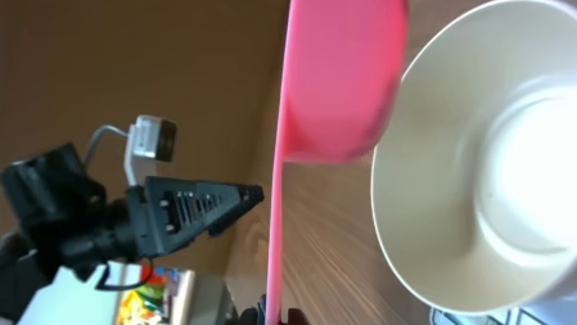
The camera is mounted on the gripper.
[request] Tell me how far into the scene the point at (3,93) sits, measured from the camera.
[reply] 85.0 centimeters.
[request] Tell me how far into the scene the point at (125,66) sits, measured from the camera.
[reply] 88.8 centimeters.
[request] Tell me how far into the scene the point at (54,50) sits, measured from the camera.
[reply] 84.8 centimeters.
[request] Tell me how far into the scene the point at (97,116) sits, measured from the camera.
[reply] 90.2 centimeters.
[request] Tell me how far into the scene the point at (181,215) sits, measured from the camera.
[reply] 35.4 centimeters.
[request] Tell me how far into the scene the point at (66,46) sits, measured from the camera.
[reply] 85.2 centimeters.
